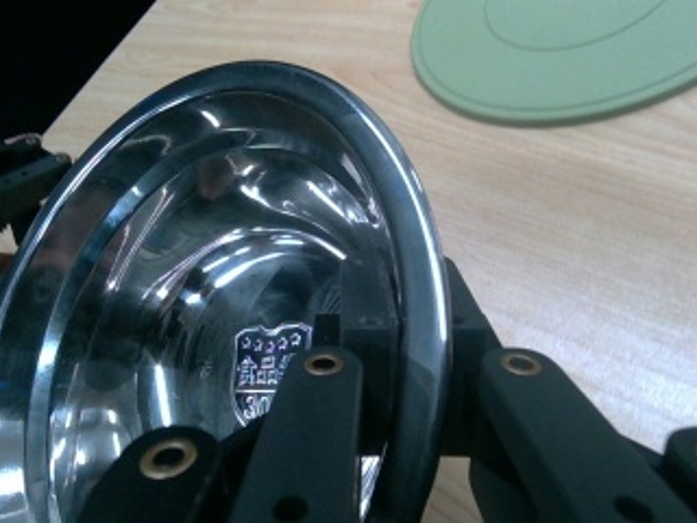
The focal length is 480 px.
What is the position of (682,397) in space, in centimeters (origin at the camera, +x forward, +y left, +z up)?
(12.9, -9.3, -3.8)

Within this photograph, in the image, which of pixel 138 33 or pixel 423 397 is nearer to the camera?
pixel 423 397

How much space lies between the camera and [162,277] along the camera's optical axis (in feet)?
0.584

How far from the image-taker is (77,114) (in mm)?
430

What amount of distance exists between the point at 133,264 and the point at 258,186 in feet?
0.190

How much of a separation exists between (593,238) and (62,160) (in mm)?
286

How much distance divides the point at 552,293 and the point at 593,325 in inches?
0.67

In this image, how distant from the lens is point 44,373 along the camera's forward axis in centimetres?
16.5

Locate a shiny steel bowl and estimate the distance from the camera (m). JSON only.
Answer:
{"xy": [218, 271], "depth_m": 0.175}

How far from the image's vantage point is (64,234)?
169 millimetres

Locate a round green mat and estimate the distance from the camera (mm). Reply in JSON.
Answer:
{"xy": [589, 55], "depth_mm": 195}

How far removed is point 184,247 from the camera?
0.177 metres

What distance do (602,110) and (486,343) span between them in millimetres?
144

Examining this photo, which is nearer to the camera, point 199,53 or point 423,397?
point 423,397

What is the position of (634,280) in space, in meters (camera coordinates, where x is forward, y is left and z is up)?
(0.150, -0.092, -0.006)

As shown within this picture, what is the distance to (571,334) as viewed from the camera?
0.151m

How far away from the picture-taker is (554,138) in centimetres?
18.8

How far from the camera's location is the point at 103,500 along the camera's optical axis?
0.165ft

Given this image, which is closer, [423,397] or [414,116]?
[423,397]
